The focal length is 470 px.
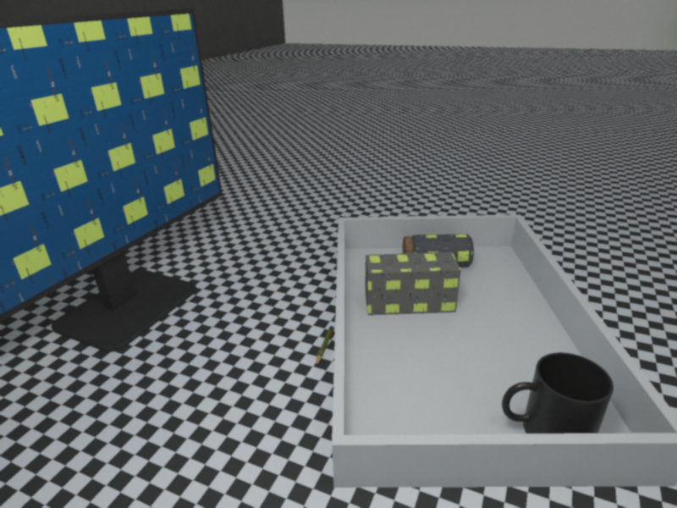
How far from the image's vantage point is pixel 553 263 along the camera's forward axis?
855 mm

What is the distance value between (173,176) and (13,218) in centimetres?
31.4

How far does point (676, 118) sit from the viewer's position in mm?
2017

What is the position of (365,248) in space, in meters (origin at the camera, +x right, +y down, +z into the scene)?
(0.060, -0.012, 1.072)

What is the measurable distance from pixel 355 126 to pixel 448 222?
1120 mm

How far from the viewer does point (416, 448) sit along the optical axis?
1.730 ft

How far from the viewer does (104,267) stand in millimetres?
834

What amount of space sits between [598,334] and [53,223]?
834 millimetres

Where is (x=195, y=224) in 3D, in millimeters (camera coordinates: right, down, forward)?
(-367, -75, 1211)

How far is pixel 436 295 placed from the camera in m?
0.83

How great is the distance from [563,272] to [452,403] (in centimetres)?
33.5

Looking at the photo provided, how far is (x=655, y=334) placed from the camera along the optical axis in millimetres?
793

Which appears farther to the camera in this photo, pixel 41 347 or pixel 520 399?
pixel 41 347

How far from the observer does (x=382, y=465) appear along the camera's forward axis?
54.2 centimetres

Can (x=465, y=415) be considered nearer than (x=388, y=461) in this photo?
No

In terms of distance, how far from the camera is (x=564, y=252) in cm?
104.0

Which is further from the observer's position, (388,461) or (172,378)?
(172,378)
